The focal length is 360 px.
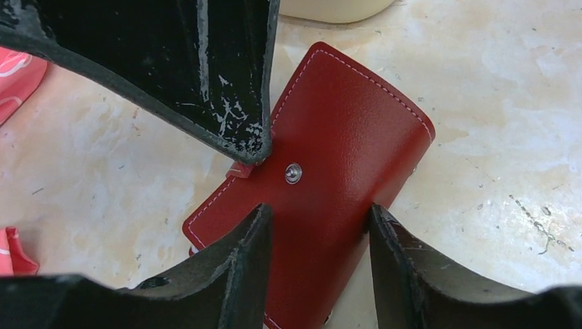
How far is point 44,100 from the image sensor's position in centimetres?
25.4

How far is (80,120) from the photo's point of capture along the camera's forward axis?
9.41 inches

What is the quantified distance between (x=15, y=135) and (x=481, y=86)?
11.23 inches

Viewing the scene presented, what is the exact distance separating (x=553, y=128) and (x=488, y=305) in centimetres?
16.0

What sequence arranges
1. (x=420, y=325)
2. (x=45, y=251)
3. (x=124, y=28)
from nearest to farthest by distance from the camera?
(x=420, y=325)
(x=124, y=28)
(x=45, y=251)

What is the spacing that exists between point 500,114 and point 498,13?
6.3 cm

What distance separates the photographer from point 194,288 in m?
0.070

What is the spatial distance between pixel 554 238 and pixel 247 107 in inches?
5.41

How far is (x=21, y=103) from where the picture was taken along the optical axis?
25.7 cm

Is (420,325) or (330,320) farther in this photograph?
(330,320)

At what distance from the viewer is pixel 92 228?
206mm

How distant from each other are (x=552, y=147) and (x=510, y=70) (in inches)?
1.77

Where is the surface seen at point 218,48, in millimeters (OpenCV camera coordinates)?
(-21, -34, 108)

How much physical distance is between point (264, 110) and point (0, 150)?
213 millimetres

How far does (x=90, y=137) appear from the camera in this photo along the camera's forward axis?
0.232 m

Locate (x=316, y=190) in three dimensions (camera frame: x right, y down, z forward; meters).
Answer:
(0.010, 0.010, 0.146)

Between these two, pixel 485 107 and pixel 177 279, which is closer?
pixel 177 279

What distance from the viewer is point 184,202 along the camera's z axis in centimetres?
19.7

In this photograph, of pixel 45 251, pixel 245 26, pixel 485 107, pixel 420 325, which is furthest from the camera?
pixel 45 251

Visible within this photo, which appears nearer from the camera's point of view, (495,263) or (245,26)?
(245,26)

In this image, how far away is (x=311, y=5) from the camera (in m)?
0.200

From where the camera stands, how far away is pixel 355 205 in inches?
5.56

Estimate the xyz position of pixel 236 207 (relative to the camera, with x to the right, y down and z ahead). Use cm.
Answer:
(-2.3, 1.8, 15.7)
